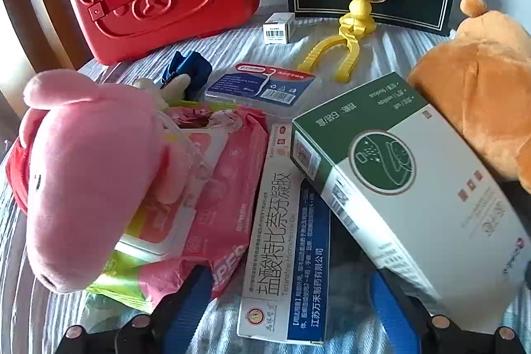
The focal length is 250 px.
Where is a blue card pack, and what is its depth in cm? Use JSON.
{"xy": [265, 86], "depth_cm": 17.6}
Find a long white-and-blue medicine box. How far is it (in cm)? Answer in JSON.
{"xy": [286, 247], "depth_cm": 12.0}
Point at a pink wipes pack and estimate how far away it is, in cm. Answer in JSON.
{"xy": [217, 204], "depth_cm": 12.4}
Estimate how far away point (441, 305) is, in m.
0.083
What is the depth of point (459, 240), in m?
0.090
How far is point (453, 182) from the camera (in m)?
0.101
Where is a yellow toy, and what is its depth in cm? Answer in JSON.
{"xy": [347, 36], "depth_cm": 26.0}
